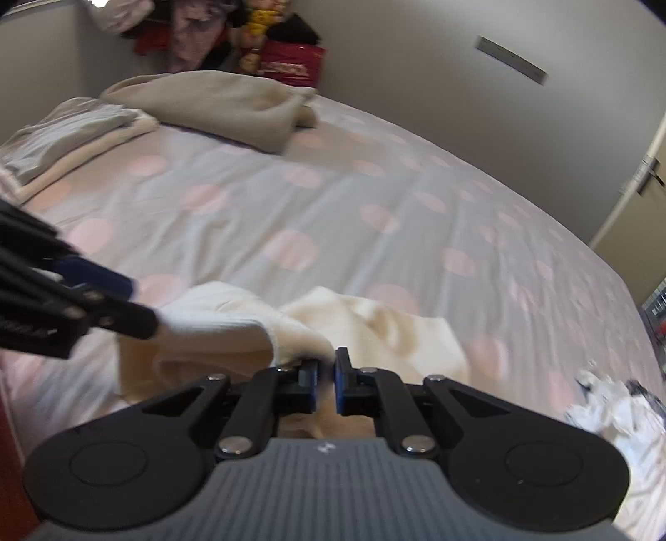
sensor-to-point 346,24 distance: 141.9 cm
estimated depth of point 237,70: 169.1 cm
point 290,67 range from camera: 149.8 cm
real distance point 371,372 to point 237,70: 224.1 cm
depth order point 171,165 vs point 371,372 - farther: Point 171,165
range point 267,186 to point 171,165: 17.6 cm
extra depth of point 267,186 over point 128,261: 17.0 cm
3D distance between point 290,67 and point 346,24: 46.5 cm
